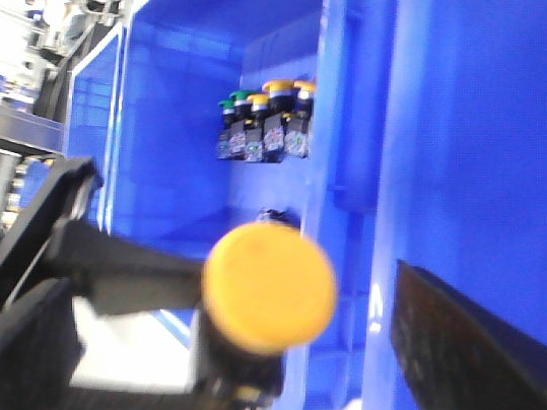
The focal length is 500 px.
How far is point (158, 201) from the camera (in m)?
0.630
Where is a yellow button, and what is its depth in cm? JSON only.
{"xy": [270, 283], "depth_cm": 13.9}
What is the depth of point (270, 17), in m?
0.554
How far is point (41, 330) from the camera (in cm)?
9.8
